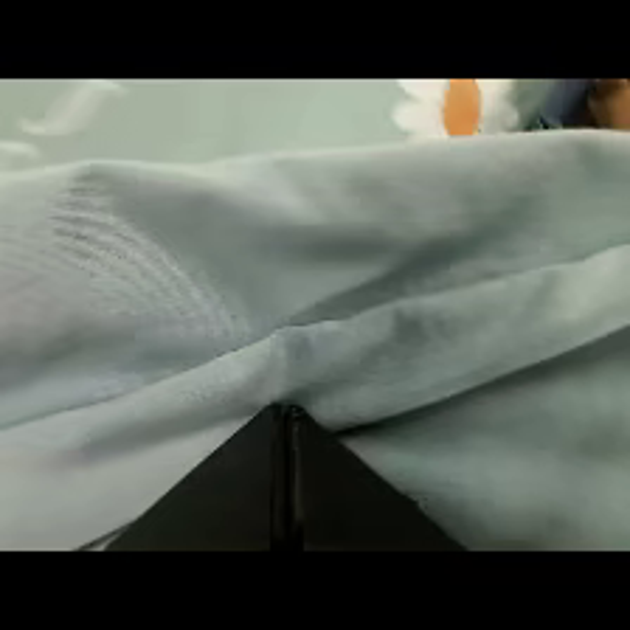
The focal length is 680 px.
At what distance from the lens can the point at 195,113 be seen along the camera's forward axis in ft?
0.75

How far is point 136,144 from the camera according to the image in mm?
214

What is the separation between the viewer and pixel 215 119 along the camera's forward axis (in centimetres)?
23.4

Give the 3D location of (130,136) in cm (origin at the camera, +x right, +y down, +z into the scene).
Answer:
(-5.1, -6.0, 21.2)

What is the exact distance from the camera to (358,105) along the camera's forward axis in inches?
11.22

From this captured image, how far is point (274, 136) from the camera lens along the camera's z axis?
0.25m

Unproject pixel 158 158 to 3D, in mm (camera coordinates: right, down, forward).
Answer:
(-44, -54, 219)

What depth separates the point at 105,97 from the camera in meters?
0.20

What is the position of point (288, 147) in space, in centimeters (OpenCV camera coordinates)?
(-0.2, -6.9, 25.9)

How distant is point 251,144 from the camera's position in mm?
247

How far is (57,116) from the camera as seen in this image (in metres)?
0.20

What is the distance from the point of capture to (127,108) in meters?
0.21
